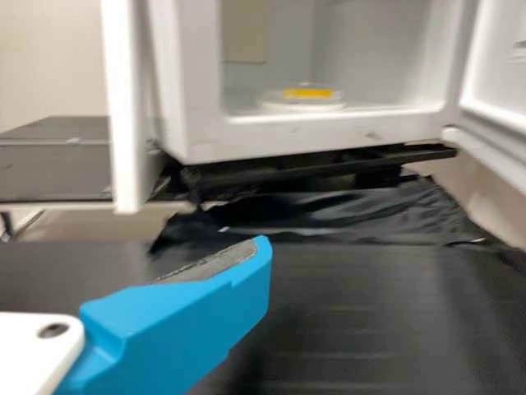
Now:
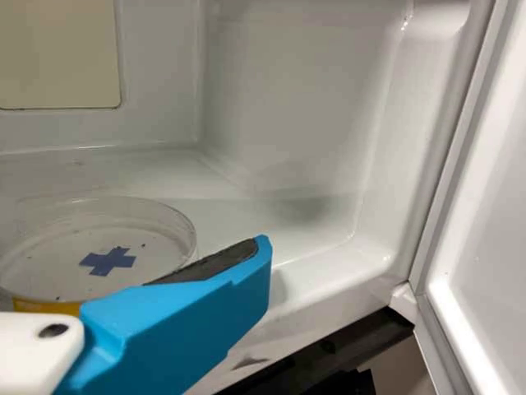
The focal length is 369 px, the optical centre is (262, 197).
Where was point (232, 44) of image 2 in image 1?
[336, 16]
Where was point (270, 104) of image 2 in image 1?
[363, 45]
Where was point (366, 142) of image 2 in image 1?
[423, 46]
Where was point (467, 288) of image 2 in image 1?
[477, 95]
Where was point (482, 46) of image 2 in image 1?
out of view
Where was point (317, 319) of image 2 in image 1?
[402, 126]
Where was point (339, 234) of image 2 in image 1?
[410, 103]
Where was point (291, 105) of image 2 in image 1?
[377, 41]
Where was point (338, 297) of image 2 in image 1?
[412, 117]
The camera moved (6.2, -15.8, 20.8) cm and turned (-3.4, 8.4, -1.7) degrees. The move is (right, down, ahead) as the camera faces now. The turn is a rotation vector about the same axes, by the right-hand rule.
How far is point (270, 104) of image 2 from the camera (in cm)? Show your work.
Same point in image 1: (363, 45)
Lens distortion: small
With the camera's turn undone = (363, 45) rotated by (3.4, -8.4, 1.7) degrees = (313, 26)
Parallax in y = 26 - 104 = -78 px
Pixels from centre = 26 - 197 = -171 px
Depth = (focal length × move down - pixels from centre × move ahead) / parallax = (369 × (-15.8) - (-171) × 20.8) / (-78) = (-5830.2 - (-3556.8)) / (-78) = -2273.4 / (-78) = 29.1 cm
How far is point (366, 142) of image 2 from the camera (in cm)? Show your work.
Same point in image 1: (423, 46)
Lens distortion: small
With the camera's turn undone = (423, 46) rotated by (3.4, -8.4, 1.7) degrees = (370, 32)
Parallax in y = 32 - 142 = -110 px
Pixels from centre = 32 - 197 = -165 px
Depth = (focal length × move down - pixels from centre × move ahead) / parallax = (369 × (-15.8) - (-165) × 20.8) / (-110) = (-5830.2 - (-3432)) / (-110) = -2398.2 / (-110) = 21.8 cm
